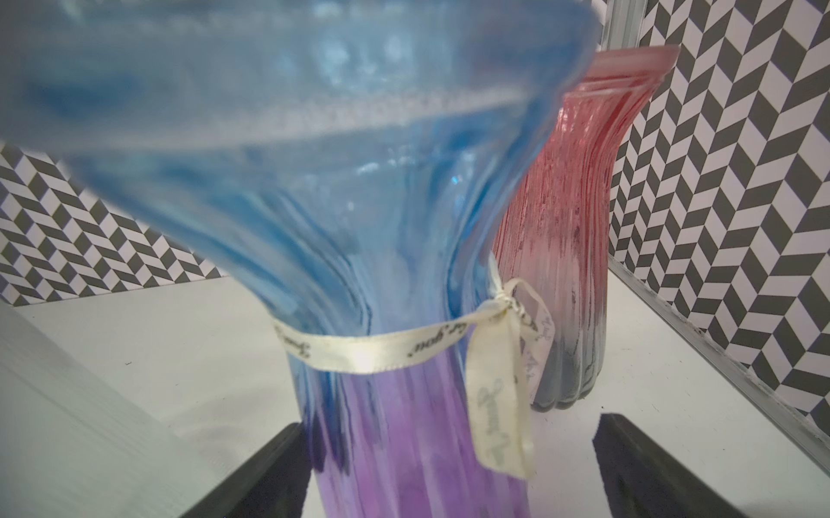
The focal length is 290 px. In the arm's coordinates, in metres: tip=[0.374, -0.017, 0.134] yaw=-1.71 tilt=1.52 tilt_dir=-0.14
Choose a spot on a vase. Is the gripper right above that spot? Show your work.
Vase: at (551, 240)
Spot straight below the gripper: below the image
Offset right in the image ≈ 0.069 m
Offset up in the image ≈ 0.098 m
Image right, in the arm's axes = (cos(yaw), sin(yaw)) = (cos(-1.71), sin(-1.71)) = (-0.139, -0.990)
Image up, in the arm's axes = (-sin(yaw), cos(yaw)) = (0.990, -0.139)
Move = offset right × image right + offset up × image up = 0.069 × (-0.139, -0.990) + 0.098 × (0.990, -0.139) = (0.087, -0.082) m
Goal = tip + move = (0.374, -0.017) + (0.087, -0.082) = (0.461, -0.099) m
Distance to move = √(0.087² + (-0.082)²) = 0.120 m
Lined up (within 0.02 m)? 0.120 ≥ 0.02, so no
